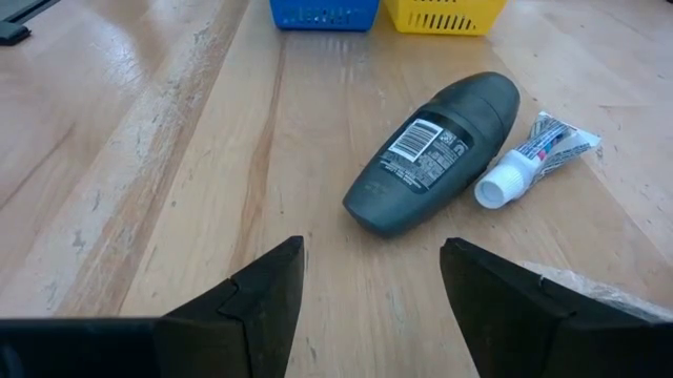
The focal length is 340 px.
Query: Next: the bottle at x=433, y=152 or point x=139, y=110, which is closer to the camera? Answer in JSON.
Result: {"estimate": "bottle at x=433, y=152"}
Query: Of point x=545, y=229 and point x=174, y=281, which one is farther from the camera? Answer in JSON.
Result: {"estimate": "point x=545, y=229"}
Query: From the camera, how far is point x=89, y=89? Answer in millimetres. Answer in JSON.
Result: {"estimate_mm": 230}
Query: Are the camera and point x=394, y=180 separated by more than 300 millimeters? Answer in JSON.
Result: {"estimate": false}
Query: What is the depth value of point x=58, y=71? Answer in millimetres. Answer in JSON.
Result: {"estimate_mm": 245}
